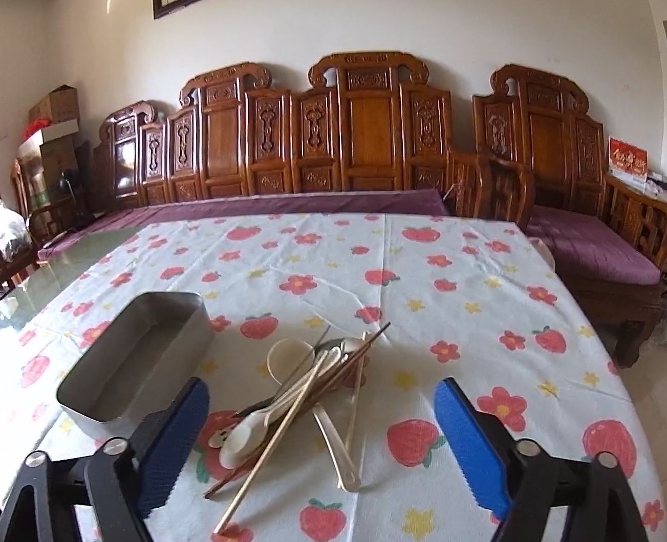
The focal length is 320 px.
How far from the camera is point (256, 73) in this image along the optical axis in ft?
4.10

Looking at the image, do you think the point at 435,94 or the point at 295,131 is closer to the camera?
the point at 435,94

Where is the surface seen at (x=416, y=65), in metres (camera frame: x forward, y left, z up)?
(1.114, -0.359, 0.891)

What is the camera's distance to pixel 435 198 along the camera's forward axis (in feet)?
3.82

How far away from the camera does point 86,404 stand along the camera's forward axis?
25.9 centimetres

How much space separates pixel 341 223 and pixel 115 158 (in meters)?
1.71

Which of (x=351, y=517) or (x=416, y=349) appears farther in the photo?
(x=416, y=349)

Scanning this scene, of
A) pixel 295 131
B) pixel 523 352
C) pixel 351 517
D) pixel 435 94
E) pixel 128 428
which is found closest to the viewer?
pixel 351 517

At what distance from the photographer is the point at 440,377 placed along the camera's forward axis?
11.92 inches

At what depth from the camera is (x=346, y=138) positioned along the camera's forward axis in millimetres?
1284

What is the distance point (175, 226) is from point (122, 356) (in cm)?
53.9

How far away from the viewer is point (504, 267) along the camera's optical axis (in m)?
0.49

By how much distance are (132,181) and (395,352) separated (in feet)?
6.08

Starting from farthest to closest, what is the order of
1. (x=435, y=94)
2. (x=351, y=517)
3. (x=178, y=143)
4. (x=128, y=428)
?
(x=178, y=143), (x=435, y=94), (x=128, y=428), (x=351, y=517)

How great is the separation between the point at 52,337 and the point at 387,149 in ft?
4.27

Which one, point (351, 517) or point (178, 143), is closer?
point (351, 517)

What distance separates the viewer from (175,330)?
1.275 ft

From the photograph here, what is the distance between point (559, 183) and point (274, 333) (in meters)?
1.40

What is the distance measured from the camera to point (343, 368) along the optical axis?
28.6 cm

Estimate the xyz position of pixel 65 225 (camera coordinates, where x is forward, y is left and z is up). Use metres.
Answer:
(1.376, 1.602, 0.322)

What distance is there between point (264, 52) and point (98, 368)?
4.914 feet

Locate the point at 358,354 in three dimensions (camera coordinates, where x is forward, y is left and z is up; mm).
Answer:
(298, -24, -81)

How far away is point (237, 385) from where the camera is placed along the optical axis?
30.8 cm
